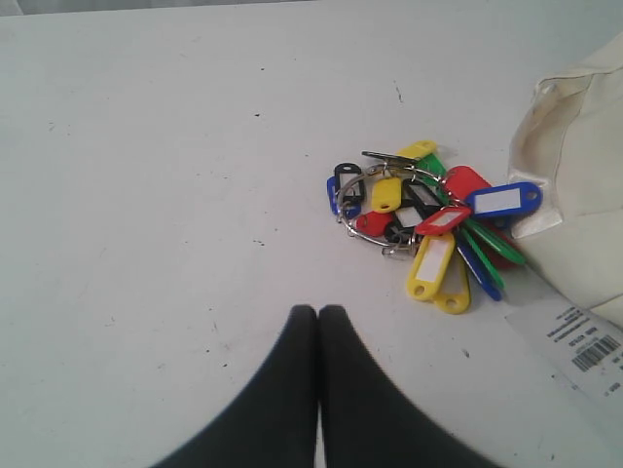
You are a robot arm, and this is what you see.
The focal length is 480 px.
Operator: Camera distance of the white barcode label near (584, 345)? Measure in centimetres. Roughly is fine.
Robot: around 25 centimetres
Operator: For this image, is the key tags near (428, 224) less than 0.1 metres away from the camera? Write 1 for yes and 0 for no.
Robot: 0
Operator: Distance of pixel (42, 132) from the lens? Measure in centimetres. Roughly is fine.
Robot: around 43 centimetres
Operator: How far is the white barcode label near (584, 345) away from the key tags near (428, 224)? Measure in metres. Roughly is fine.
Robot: around 0.10 metres
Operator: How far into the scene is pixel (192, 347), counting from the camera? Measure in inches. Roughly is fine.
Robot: around 10 inches
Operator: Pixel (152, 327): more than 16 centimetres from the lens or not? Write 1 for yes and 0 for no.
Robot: 1
